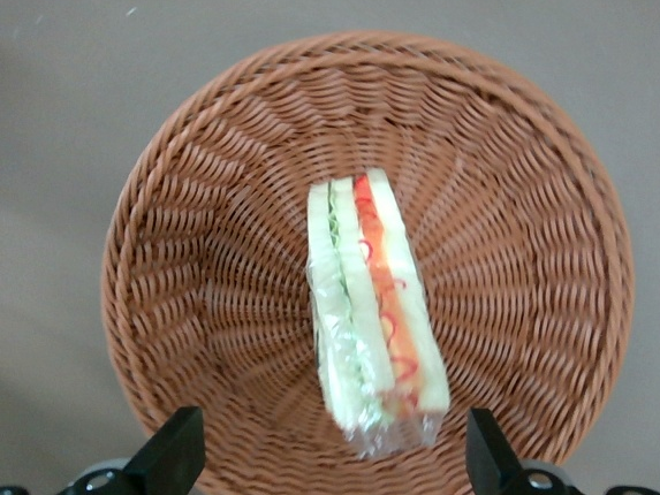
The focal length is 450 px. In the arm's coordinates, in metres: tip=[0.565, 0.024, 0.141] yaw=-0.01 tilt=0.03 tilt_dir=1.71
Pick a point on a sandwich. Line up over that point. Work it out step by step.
Sandwich: at (371, 306)
Where the gripper would land: (341, 398)
Error right in the picture ≈ 0.013 m
Error up in the picture ≈ 0.032 m
Picture right, in the arm's axes = (cos(yaw), sin(yaw)) = (cos(-0.01), sin(-0.01)) = (1.000, -0.010)
Picture up, in the arm's axes = (-sin(yaw), cos(yaw)) = (0.010, 1.000)
Move = error right × picture right + error up × picture up = 0.013 × (1.000, -0.010) + 0.032 × (0.010, 1.000) = (0.013, 0.032) m
Target = tip + move = (0.565, 0.024) + (0.013, 0.032) = (0.578, 0.056) m
Distance to move = √(0.013² + 0.032²) = 0.035 m
Lined up to begin with (within 0.02 m)? 0.035 ≥ 0.02, so no
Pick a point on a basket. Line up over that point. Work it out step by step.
Basket: at (530, 230)
Where the gripper would land: (341, 398)
Error right in the picture ≈ 0.113 m
Error up in the picture ≈ 0.061 m
Picture right, in the arm's axes = (cos(yaw), sin(yaw)) = (cos(-0.01), sin(-0.01)) = (1.000, -0.010)
Picture up, in the arm's axes = (-sin(yaw), cos(yaw)) = (0.010, 1.000)
Move = error right × picture right + error up × picture up = 0.113 × (1.000, -0.010) + 0.061 × (0.010, 1.000) = (0.114, 0.060) m
Target = tip + move = (0.565, 0.024) + (0.114, 0.060) = (0.679, 0.084) m
Distance to move = √(0.114² + 0.060²) = 0.129 m
Lined up to begin with (within 0.02 m)? 0.129 ≥ 0.02, so no
